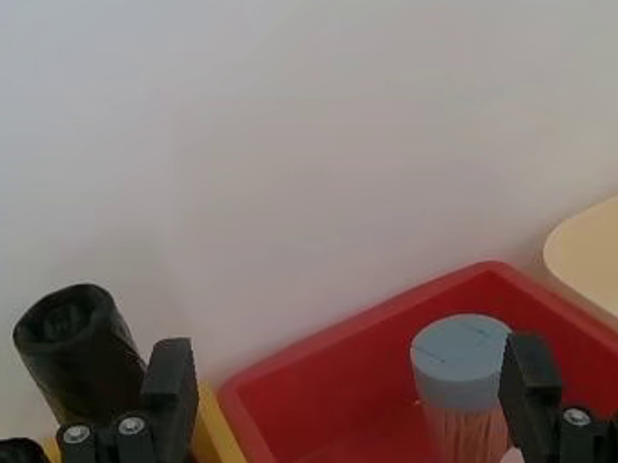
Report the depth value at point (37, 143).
I'd say 31.3 cm.
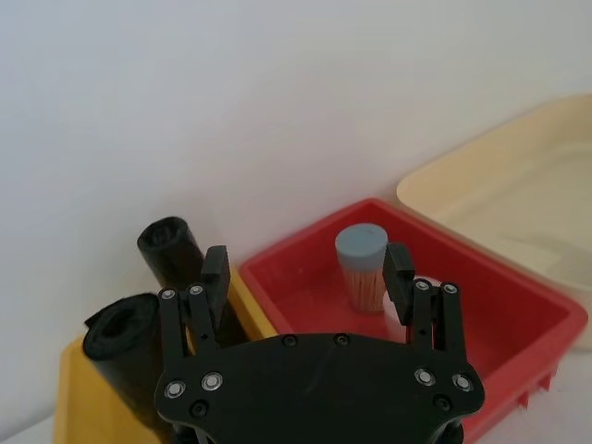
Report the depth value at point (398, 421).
I'd say 9.4 cm.
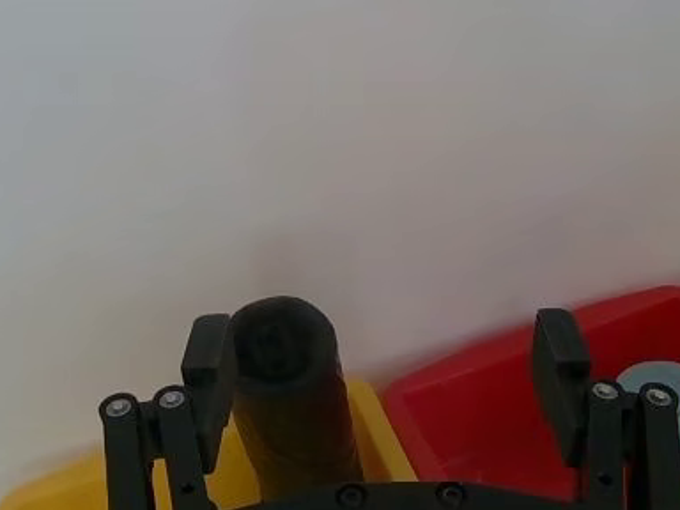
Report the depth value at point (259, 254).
I'd say 28.9 cm.
